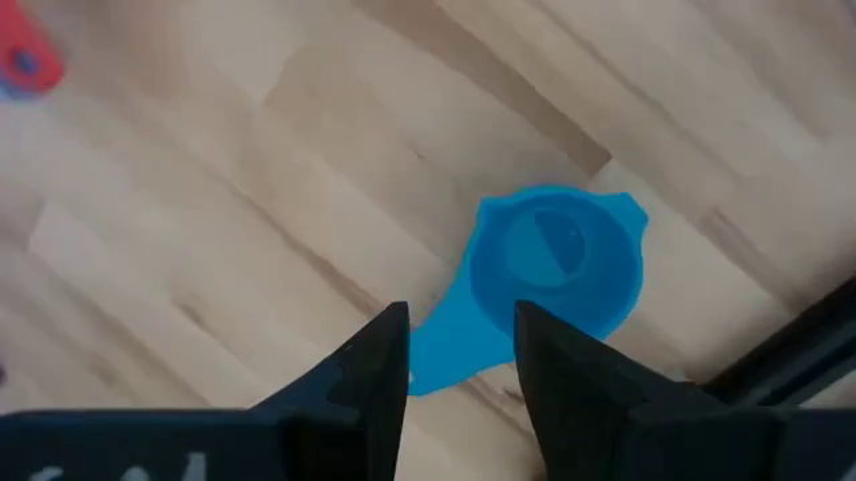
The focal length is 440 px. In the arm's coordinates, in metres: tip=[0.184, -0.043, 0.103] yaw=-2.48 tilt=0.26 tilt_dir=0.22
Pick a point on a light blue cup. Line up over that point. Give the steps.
Light blue cup: pixel (554, 249)
Where the gripper would land: (496, 235)
Error right in the picture ≈ 0.027 m
Error up in the picture ≈ -0.009 m
Picture right, in the arm's axes = (cos(yaw), sin(yaw)) = (cos(-2.48), sin(-2.48)) = (-0.789, -0.614)
Picture up, in the arm's axes = (-sin(yaw), cos(yaw)) = (0.614, -0.789)
Move = error right × picture right + error up × picture up = 0.027 × (-0.789, -0.614) + (-0.009) × (0.614, -0.789) = (-0.027, -0.009) m
Target = tip + move = (0.184, -0.043) + (-0.027, -0.009) = (0.157, -0.052) m
Distance to move = √((-0.027)² + (-0.009)²) = 0.028 m
Lined up before moving (within 0.02 m)? 0.028 ≥ 0.02, so no
